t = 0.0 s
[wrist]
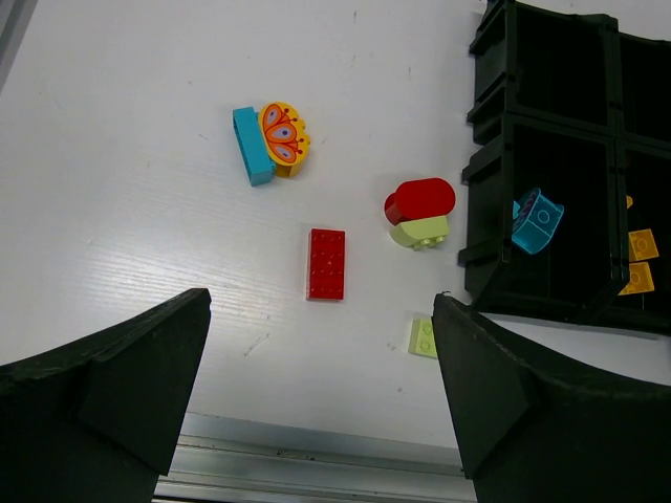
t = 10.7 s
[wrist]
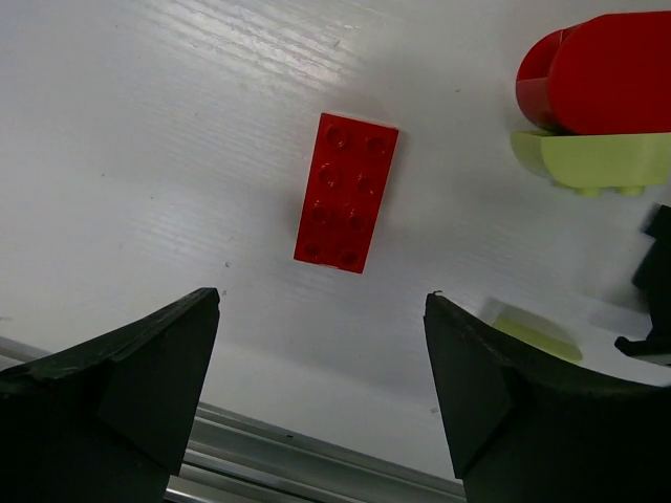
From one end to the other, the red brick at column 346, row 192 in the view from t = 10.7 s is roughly 6.1 cm.
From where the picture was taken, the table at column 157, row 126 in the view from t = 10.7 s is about 18.2 cm away.
